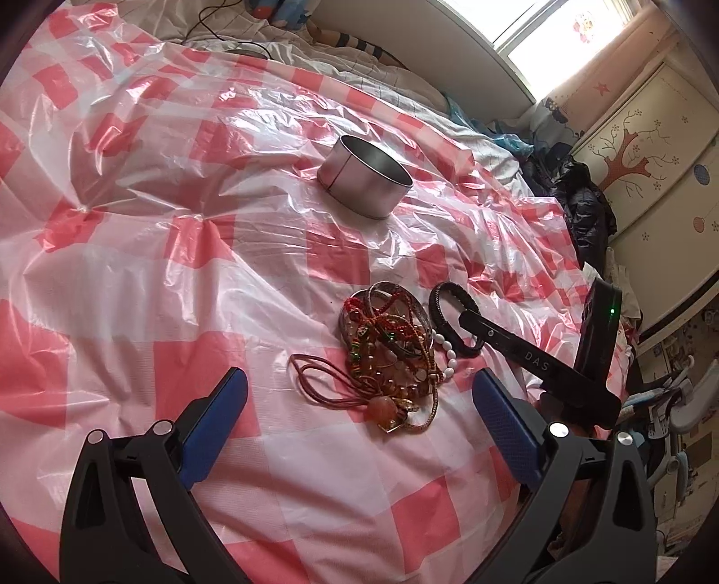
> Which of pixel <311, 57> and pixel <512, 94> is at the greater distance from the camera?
Pixel <512, 94>.
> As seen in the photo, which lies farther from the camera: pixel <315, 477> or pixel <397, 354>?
Pixel <397, 354>.
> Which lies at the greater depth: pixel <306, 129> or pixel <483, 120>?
Pixel <483, 120>.
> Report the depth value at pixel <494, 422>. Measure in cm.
Approx. 8.7 centimetres.
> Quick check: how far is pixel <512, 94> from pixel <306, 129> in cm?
Approx. 131.1 centimetres.
